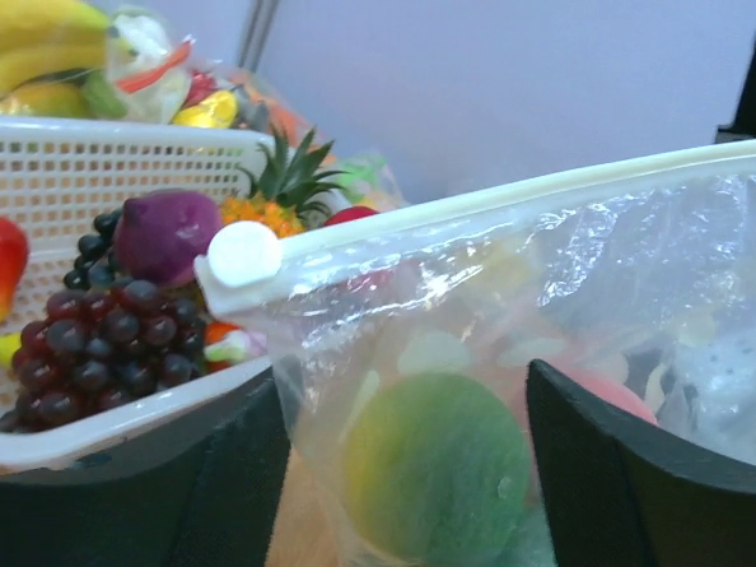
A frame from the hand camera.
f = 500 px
Looking at the picture, are the fingertips to the right or to the left of the white basket at column 66, row 171?

right

Would a 13 centimetres advance along the gripper axis leave the fingertips short of the level of the pineapple at column 281, row 203? Yes or no?

yes

Please state how far the pineapple at column 281, row 203 has to travel left/right, up/down and forward/back, in directions relative to the camera, to get to the white basket at column 66, row 171.

15.5 centimetres left, 1.4 centimetres up and 5.6 centimetres back

